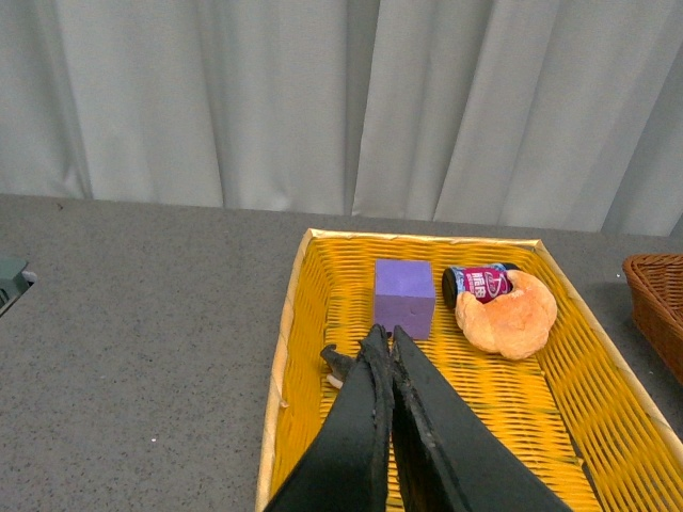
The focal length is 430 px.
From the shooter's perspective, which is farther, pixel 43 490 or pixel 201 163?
pixel 201 163

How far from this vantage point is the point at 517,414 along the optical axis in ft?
1.22

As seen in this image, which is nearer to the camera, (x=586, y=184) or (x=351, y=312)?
(x=351, y=312)

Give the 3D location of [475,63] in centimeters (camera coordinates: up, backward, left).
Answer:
(24.5, -52.1, -16.5)

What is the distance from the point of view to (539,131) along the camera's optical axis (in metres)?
0.57

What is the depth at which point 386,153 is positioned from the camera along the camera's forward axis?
0.57 meters

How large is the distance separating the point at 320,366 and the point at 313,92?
0.34 meters

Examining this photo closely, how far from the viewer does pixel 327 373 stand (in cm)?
39.9

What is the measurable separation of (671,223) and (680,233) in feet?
0.10

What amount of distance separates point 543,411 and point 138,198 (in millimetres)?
601

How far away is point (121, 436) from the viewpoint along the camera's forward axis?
34.4cm

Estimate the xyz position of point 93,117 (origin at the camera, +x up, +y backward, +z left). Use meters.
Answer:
(0.197, -0.573, 0.337)

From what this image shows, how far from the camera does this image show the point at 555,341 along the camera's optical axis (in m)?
0.41

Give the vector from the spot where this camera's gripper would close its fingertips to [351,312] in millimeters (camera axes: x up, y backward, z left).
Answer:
(-35, -363, -1)

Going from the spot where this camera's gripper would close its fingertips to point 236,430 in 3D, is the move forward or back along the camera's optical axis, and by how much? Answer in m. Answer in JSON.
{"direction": "forward", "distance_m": 0.250}

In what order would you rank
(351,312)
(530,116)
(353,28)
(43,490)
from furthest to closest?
(530,116) > (353,28) > (351,312) > (43,490)

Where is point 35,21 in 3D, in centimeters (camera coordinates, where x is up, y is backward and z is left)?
(29.6, -52.0, 37.6)

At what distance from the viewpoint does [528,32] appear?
481mm

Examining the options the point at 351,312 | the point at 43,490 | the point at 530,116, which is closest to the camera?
the point at 43,490

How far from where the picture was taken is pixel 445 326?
455 mm

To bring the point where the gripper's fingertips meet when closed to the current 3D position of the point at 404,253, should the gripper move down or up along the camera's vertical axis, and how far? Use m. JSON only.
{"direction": "up", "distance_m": 0.029}

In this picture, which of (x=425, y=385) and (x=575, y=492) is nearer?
(x=425, y=385)

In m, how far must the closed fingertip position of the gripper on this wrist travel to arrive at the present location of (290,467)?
0.22

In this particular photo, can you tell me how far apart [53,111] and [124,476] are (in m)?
0.51

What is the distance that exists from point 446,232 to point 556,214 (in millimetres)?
173

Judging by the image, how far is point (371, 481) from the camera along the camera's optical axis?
5.8 cm

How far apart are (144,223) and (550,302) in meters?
0.52
